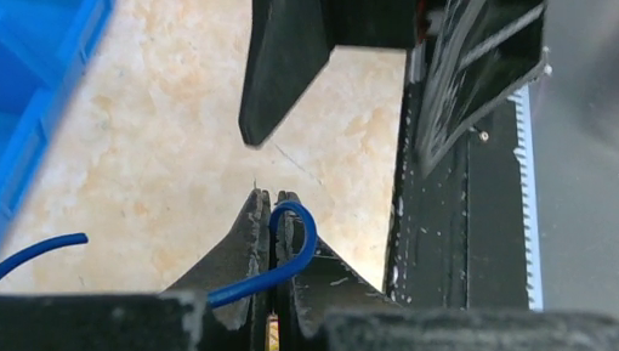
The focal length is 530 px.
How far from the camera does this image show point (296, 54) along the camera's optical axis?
0.20 m

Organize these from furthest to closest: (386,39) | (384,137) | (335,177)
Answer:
1. (384,137)
2. (335,177)
3. (386,39)

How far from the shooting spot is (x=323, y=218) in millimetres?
458

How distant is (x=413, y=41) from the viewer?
0.720ft

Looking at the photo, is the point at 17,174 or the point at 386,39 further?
the point at 17,174

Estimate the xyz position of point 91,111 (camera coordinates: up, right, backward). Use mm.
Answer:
(58, -197, -457)

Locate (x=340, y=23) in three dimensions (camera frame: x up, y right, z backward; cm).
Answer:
(6.7, 1.3, -22.8)

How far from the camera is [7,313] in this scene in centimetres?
3.3

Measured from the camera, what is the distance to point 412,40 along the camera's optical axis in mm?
219

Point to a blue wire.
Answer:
[310,239]

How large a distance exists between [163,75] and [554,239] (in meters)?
0.39

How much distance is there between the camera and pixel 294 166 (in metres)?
0.47

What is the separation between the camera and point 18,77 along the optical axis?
15.24 inches

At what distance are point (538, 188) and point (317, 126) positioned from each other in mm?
218

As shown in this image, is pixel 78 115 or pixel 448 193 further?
pixel 448 193

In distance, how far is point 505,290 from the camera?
0.46m

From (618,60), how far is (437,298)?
1.279ft

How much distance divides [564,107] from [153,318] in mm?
613
